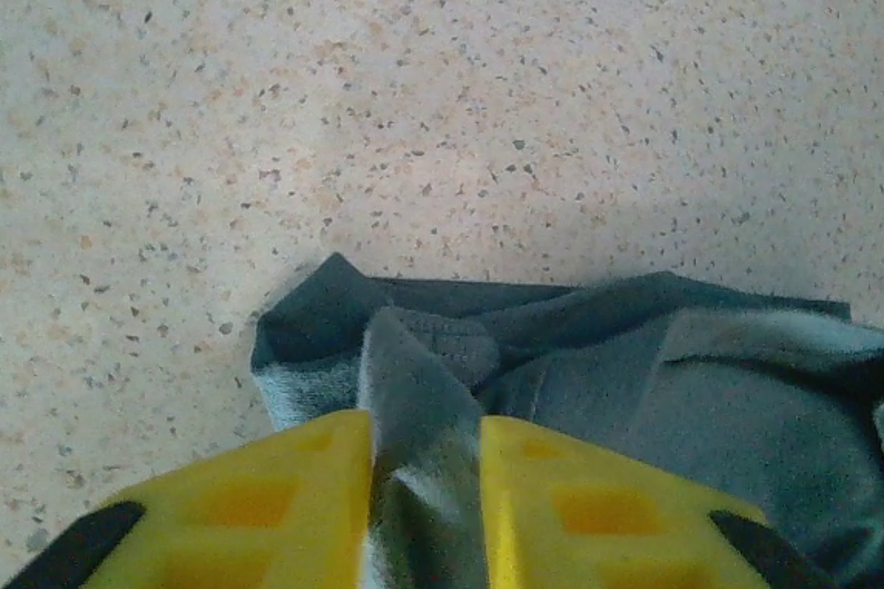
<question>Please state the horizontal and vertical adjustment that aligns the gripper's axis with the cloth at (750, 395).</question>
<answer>Go 11 centimetres to the right and 6 centimetres down.</answer>
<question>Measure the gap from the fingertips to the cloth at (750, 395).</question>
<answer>15 centimetres from the fingertips.</answer>
